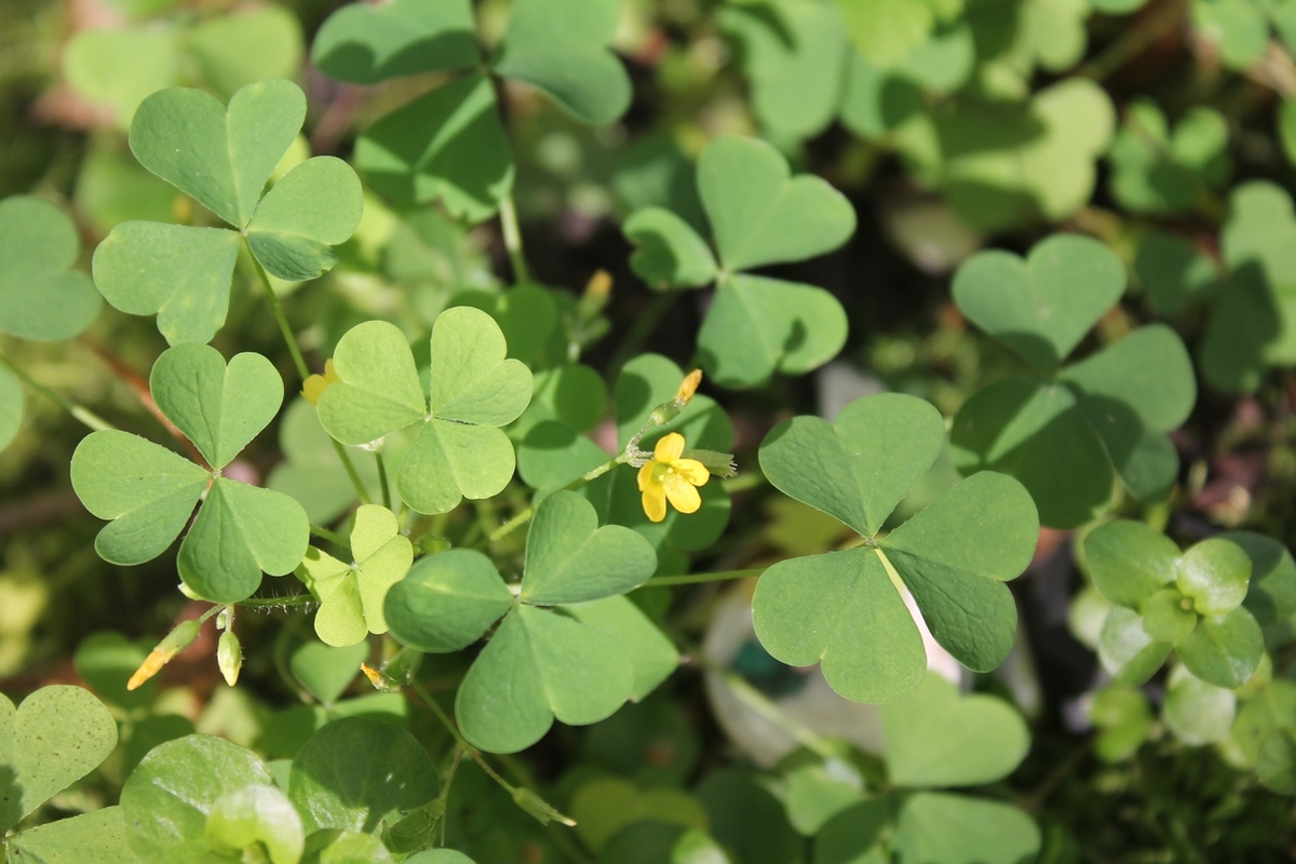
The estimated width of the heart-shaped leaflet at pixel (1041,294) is 1.4 cm.
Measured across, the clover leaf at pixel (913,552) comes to 2.0 cm.
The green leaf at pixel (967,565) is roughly 1.3 cm across.
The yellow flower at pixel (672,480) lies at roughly 8.2 cm from the camera.
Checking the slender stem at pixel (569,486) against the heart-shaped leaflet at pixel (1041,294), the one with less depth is the slender stem.
